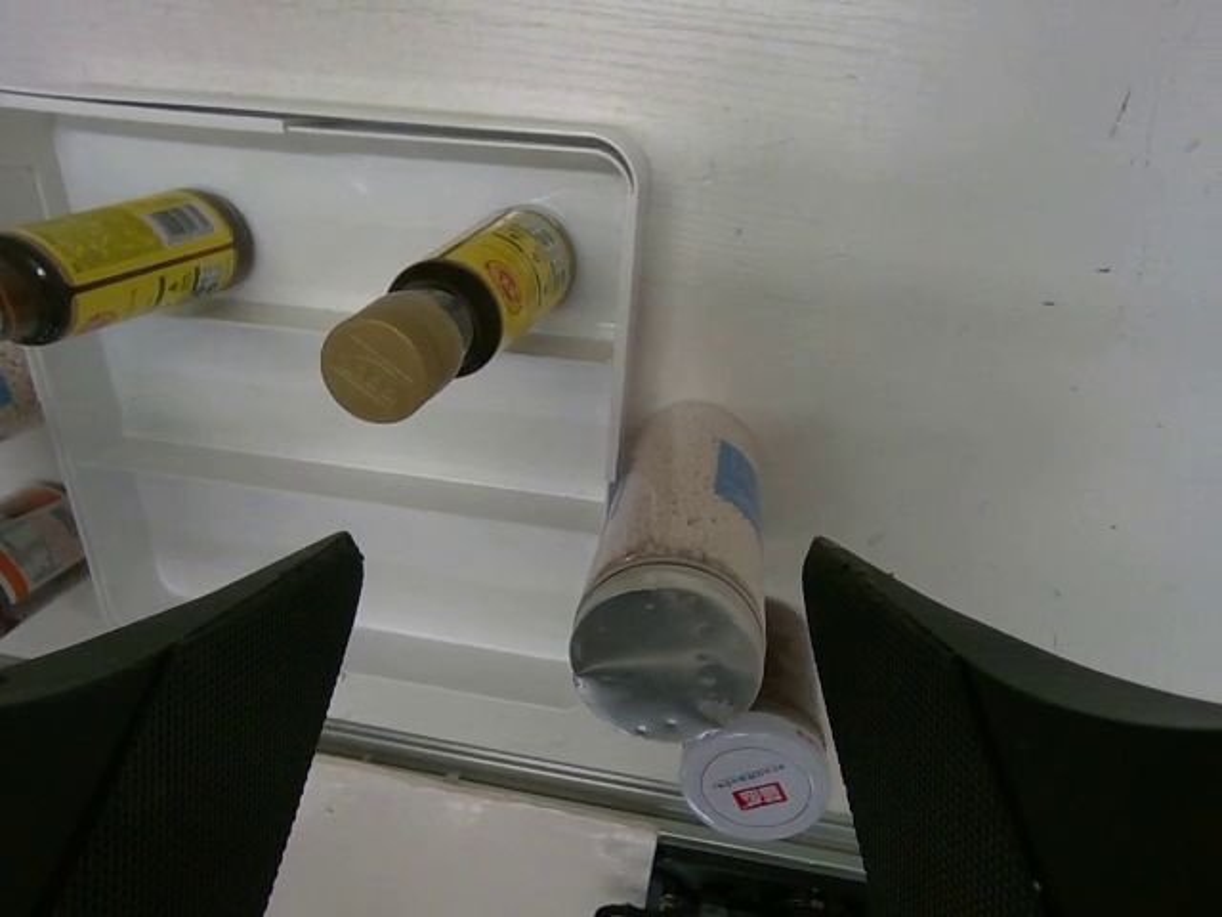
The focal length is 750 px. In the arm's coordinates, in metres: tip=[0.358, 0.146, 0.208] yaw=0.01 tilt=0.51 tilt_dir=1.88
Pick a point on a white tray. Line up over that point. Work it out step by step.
White tray: at (210, 457)
Going straight down, the gripper lands at: (673, 334)
Gap right in the picture ≈ -0.236 m
Gap up in the picture ≈ -0.071 m
Picture right, in the arm's axes = (cos(yaw), sin(yaw)) = (cos(0.01), sin(0.01)) = (1.000, 0.010)
Picture up, in the arm's axes = (-sin(yaw), cos(yaw)) = (-0.010, 1.000)
Move = gap right · picture right + gap up · picture up = -0.236 · (1.000, 0.010) + (-0.071) · (-0.010, 1.000) = (-0.235, -0.073) m
New position = tip + move = (0.358, 0.146) + (-0.235, -0.073) = (0.123, 0.073) m
Length of the move = √((-0.235)² + (-0.073)²) = 0.246 m
Lined up already (within 0.02 m)? 0.246 ≥ 0.02, so no
